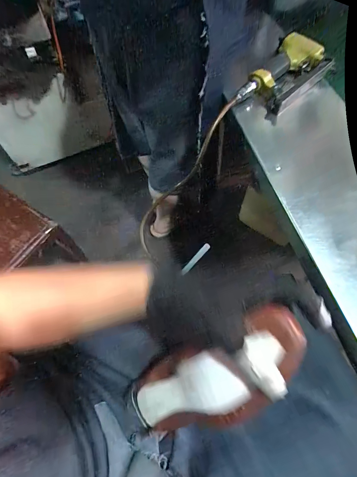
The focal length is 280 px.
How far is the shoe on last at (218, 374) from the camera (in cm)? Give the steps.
Edges: (142, 422), (305, 335)
Real size across the view ≈ 21.7 cm
Size in the image = √((305 - 142)² + (422 - 335)²) = 185 px
Depth = focal length · real size / size in the image = 280 · 21.7 / 185 = 32.8 cm
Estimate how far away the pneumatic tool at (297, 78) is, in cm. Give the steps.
Edges: (259, 101), (318, 42)
Real size across the view ≈ 18.1 cm
Size in the image = √((318 - 259)² + (101 - 42)²) = 83 px
Depth = focal length · real size / size in the image = 280 · 18.1 / 83 = 61.1 cm
